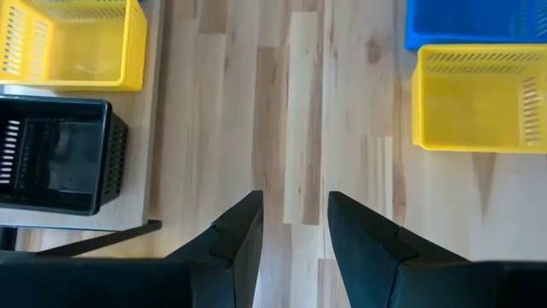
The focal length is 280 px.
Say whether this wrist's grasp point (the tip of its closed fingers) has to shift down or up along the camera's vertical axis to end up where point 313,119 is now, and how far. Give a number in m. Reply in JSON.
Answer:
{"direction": "up", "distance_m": 0.067}

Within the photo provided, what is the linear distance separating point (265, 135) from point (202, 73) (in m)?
0.122

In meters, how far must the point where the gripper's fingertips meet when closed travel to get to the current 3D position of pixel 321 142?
0.247

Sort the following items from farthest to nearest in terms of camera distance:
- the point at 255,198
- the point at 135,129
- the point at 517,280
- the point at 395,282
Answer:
the point at 135,129
the point at 255,198
the point at 395,282
the point at 517,280

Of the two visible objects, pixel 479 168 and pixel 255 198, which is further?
pixel 479 168

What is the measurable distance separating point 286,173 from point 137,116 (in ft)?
0.627

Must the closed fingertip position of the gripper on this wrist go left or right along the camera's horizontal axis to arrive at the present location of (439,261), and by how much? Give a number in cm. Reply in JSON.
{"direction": "right", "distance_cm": 2.4}

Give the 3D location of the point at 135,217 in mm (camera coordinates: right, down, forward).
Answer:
(-159, 69, 312)

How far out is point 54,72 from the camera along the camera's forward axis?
356 mm

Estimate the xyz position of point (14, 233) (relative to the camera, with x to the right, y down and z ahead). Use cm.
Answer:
(-33.9, 9.9, 35.7)

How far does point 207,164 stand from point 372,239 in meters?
0.309

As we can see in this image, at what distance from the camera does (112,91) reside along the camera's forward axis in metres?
0.332

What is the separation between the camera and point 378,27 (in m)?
0.359

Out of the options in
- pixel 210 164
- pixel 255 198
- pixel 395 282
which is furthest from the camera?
pixel 210 164

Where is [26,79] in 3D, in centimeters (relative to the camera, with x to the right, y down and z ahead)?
(-30.1, -9.3, 33.2)

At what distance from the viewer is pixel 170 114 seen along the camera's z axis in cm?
36.9

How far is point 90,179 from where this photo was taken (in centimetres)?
34.4

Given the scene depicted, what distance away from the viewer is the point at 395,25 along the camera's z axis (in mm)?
357

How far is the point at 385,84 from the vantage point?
1.150ft

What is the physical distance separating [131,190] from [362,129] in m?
0.286

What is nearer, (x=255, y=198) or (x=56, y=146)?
(x=255, y=198)

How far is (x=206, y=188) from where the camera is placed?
354 millimetres

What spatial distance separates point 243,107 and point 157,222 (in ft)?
0.597

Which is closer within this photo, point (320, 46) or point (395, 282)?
point (395, 282)

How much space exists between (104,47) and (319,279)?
0.395 metres

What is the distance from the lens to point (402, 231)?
72 millimetres

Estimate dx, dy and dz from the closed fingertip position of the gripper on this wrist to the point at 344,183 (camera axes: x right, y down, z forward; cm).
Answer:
(7.4, 1.4, 23.3)
